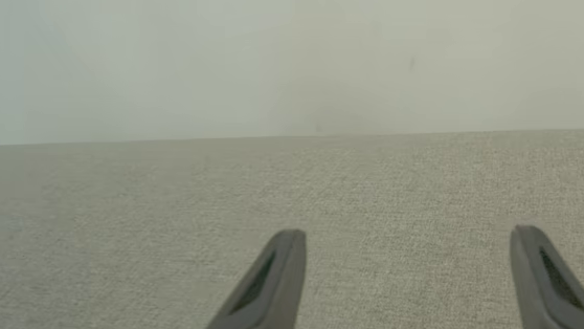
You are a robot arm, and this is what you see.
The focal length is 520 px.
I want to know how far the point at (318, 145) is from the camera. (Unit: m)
About 0.390 metres.

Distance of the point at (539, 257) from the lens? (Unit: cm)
Roughly 8.8 centimetres.

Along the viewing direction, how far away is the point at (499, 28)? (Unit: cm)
Around 47.6 centimetres.

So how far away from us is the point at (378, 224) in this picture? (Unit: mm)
Estimated at 257 millimetres.

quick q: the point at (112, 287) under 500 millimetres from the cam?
yes

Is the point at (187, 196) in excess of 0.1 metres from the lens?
yes

